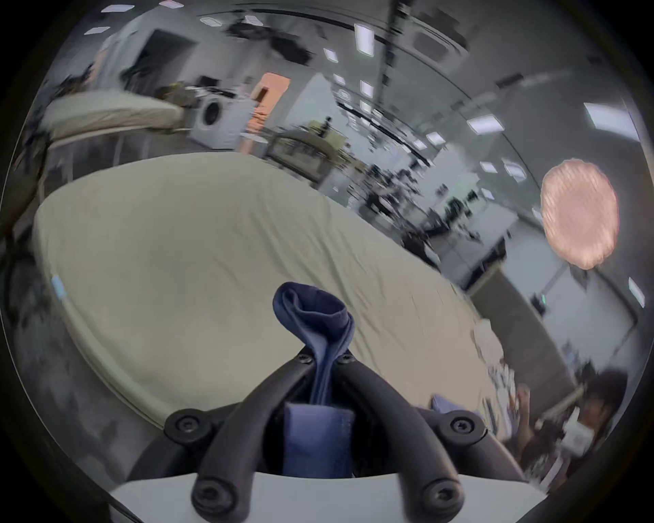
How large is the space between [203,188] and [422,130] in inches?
349.87

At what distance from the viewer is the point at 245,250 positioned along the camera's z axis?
40.9 cm

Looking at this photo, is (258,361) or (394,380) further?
(394,380)

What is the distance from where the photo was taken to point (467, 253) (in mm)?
2845

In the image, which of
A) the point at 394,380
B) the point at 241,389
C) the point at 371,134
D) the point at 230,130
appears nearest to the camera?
the point at 241,389

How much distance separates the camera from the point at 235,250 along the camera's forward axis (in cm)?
39.2

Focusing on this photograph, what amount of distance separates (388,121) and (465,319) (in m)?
8.472

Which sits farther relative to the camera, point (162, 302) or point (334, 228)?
point (334, 228)

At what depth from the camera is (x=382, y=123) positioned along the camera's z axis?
647.7cm

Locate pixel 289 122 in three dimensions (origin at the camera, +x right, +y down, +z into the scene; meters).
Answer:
(-1.376, -5.068, 5.760)

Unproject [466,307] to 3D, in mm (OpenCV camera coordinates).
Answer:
(917, 303, 1038)

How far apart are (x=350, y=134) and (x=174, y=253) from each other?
8.289 meters

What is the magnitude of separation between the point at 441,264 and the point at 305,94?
22.981ft

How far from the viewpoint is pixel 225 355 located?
225mm

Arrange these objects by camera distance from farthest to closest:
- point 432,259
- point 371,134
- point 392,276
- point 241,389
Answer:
point 371,134 → point 432,259 → point 392,276 → point 241,389

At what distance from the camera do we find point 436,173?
16.939ft

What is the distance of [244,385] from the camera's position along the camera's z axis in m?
0.206

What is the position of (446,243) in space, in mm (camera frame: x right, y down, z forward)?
(2553, -405, 3657)

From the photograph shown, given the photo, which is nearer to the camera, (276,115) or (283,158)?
(283,158)

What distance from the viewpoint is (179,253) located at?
0.298 meters

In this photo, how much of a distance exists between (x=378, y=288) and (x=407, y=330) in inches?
6.51

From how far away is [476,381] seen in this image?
1.585 ft

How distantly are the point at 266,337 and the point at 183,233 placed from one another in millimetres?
284
